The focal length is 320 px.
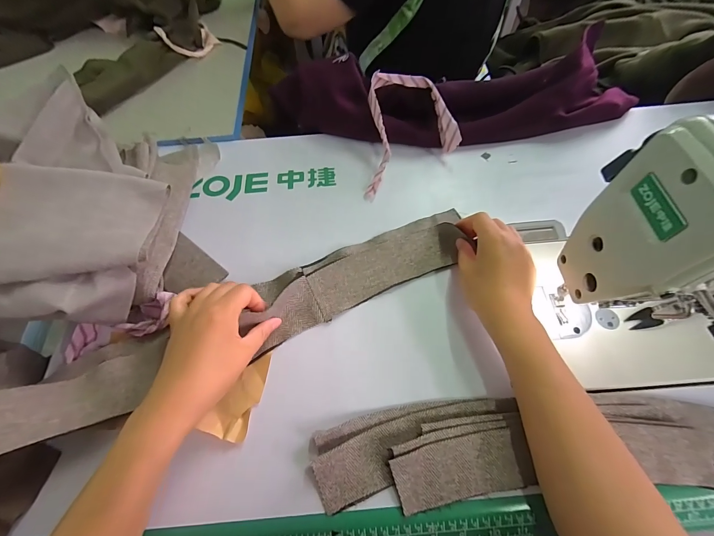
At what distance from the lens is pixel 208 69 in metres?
0.586

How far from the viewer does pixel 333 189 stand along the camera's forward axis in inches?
18.07

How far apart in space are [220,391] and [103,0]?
0.797 m

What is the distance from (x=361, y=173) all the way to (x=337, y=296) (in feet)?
0.652

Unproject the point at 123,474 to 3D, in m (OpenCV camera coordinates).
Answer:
(-0.172, 0.152, 0.233)

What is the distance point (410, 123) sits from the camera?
1.512ft

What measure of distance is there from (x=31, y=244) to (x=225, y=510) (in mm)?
324

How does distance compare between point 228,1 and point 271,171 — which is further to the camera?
point 228,1

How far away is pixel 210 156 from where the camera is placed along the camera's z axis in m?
0.493

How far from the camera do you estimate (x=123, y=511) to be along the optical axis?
0.228 metres

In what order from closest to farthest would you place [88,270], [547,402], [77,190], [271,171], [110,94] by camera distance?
[547,402] < [88,270] < [77,190] < [271,171] < [110,94]

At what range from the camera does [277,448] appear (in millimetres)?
305

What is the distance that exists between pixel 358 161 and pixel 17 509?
20.55 inches

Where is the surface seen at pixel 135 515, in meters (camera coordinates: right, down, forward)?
(-0.165, 0.184, 0.235)

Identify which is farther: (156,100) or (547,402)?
(156,100)

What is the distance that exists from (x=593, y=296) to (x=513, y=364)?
0.090 m

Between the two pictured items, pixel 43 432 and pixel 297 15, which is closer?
pixel 43 432

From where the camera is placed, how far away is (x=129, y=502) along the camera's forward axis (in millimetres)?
231

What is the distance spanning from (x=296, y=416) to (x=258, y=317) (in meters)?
0.107

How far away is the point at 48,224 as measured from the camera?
1.103 feet

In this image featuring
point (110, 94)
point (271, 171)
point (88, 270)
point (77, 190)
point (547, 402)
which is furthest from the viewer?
point (110, 94)

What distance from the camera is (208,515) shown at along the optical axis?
0.898 feet

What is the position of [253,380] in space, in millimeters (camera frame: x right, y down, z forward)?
(-109, 119, 334)
